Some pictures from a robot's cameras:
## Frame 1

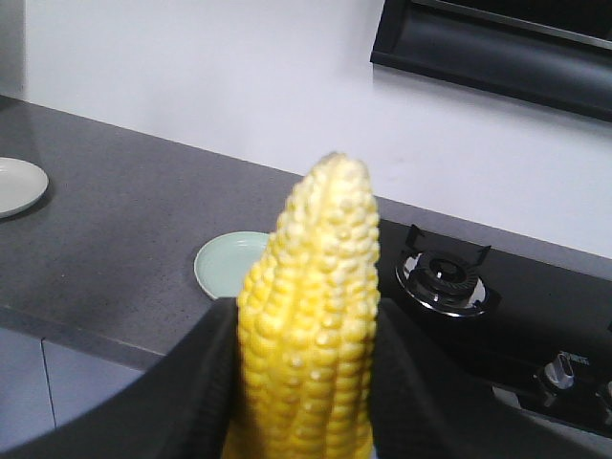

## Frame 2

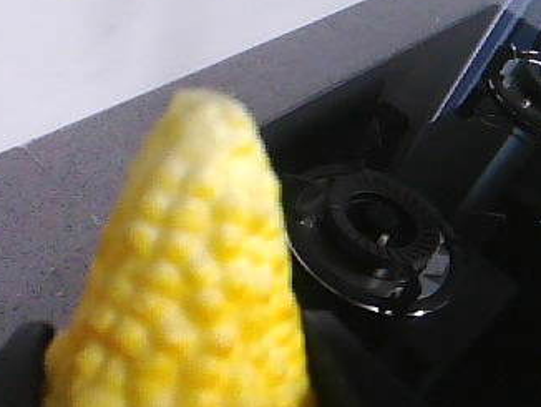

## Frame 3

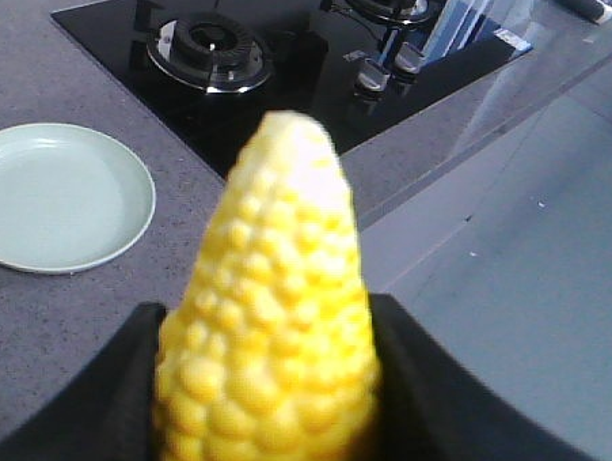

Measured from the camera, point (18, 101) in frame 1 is 46.0 in away.
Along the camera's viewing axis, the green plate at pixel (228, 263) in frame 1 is 31.8 in out.
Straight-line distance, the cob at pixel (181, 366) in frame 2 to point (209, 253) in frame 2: 0.5 in.
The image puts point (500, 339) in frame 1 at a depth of 30.5 in.
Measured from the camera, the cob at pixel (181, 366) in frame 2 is 3.7 in away.
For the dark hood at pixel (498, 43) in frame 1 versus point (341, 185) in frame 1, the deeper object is the dark hood at pixel (498, 43) in frame 1.
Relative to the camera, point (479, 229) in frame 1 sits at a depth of 42.3 in.
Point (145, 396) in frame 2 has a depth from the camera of 3.6 in.
